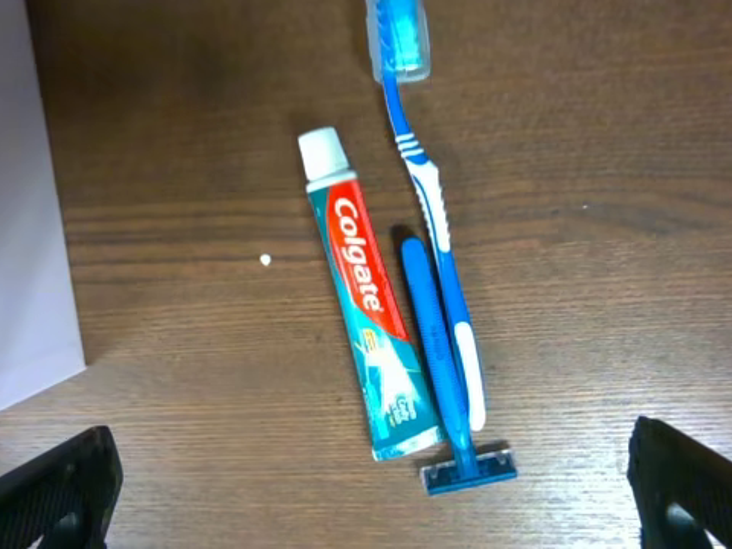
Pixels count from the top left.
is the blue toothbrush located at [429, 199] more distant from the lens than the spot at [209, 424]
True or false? False
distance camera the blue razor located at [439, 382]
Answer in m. 0.212 meters
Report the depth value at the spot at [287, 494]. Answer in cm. 23.6 centimeters
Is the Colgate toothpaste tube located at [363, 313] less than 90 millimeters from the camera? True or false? False
